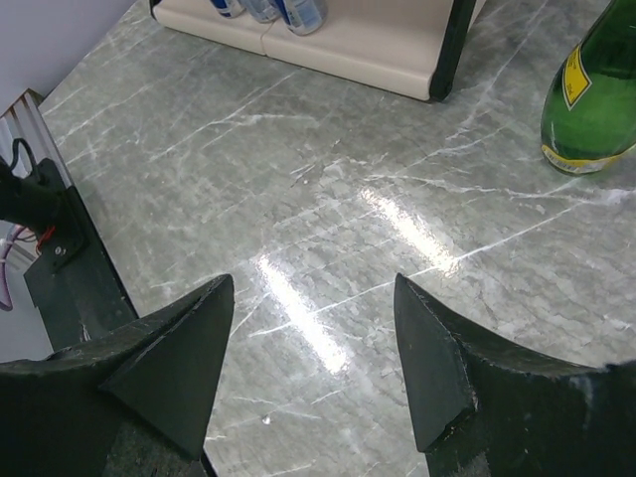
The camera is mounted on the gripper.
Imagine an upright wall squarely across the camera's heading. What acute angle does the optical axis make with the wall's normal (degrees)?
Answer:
62 deg.
